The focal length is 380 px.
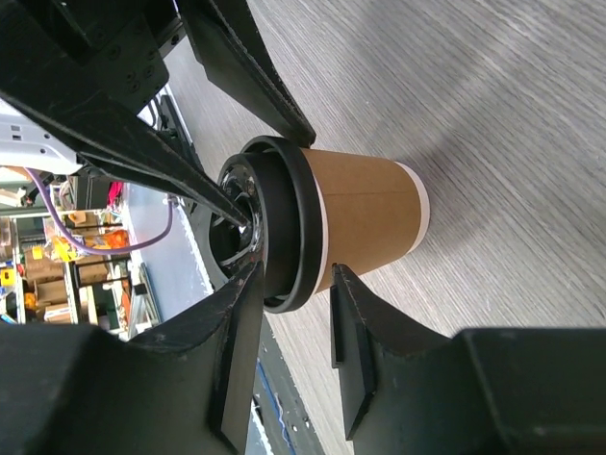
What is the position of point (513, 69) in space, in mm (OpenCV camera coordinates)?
(98, -73, 173)

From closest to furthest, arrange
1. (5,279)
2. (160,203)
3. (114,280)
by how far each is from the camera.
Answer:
(160,203)
(114,280)
(5,279)

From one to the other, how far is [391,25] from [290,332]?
27.4 centimetres

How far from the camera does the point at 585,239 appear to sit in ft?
0.517

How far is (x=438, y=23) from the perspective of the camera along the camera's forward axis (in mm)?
201

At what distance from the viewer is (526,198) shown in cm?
17.5

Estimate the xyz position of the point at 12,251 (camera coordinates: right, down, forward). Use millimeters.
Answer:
(-2827, 234, 3628)

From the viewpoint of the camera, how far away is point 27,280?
3.292 m

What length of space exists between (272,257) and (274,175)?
0.035m

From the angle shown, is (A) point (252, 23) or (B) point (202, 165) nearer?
(A) point (252, 23)

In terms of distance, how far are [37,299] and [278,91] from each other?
154.35 inches

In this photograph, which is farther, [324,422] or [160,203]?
[160,203]

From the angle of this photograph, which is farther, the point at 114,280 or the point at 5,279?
the point at 5,279

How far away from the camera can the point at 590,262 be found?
157 mm

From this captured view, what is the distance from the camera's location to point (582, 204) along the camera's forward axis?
157mm

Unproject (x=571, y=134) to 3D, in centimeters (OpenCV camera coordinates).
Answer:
(11.3, -3.9, 15.7)

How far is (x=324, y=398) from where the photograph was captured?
33.4 centimetres

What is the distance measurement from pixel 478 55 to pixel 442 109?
3.1 cm

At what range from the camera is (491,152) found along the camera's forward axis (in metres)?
0.186

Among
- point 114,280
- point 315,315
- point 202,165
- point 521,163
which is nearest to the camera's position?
point 521,163

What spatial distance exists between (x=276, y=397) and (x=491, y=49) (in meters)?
0.374

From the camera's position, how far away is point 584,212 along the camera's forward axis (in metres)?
0.157

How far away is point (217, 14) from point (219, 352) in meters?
0.128
